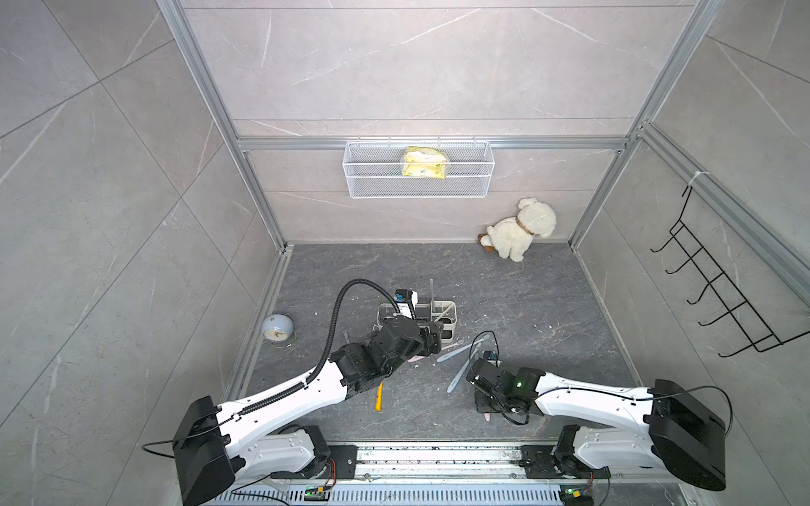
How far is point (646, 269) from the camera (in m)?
0.92
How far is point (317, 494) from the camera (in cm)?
73.4
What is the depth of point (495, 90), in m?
0.83
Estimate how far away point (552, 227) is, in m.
1.07
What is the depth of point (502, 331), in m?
0.98
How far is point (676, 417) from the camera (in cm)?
47.3
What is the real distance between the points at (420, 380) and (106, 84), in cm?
93.5
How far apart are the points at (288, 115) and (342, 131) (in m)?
0.15
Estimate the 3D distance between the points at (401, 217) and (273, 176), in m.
0.47
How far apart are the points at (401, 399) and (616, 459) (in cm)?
49.7
